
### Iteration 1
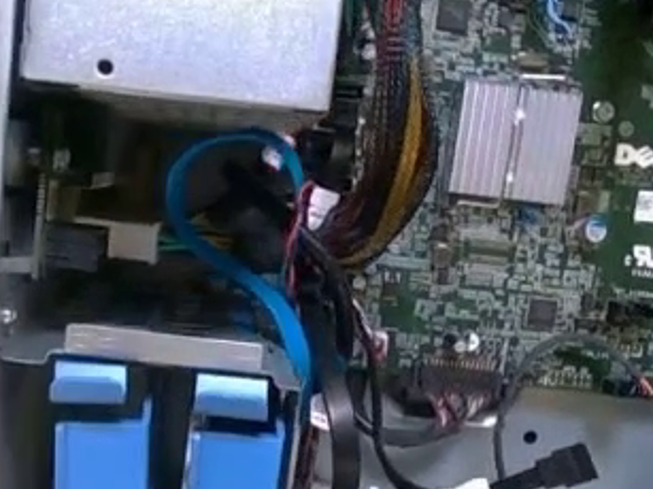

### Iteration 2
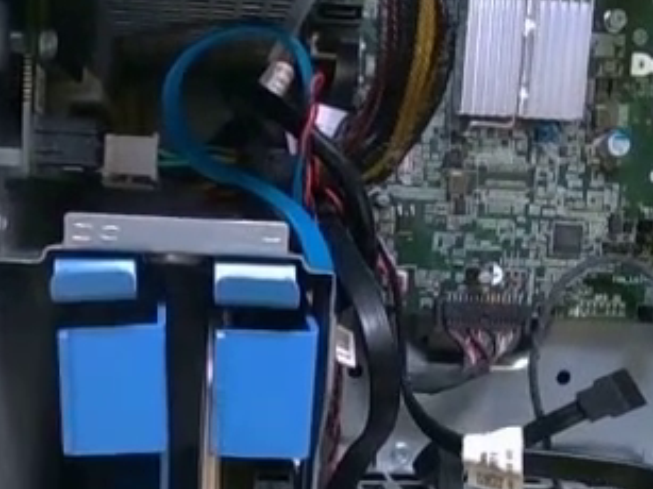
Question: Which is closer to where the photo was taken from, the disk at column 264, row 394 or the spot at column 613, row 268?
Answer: the disk at column 264, row 394

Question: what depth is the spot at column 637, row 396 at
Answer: around 290 millimetres

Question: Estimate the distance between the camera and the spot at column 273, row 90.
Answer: around 227 millimetres

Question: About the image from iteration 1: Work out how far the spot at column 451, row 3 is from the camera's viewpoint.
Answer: around 319 millimetres

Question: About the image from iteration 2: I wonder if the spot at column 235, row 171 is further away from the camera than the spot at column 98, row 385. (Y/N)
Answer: Y

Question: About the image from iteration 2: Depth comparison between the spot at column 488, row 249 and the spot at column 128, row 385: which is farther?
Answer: the spot at column 488, row 249

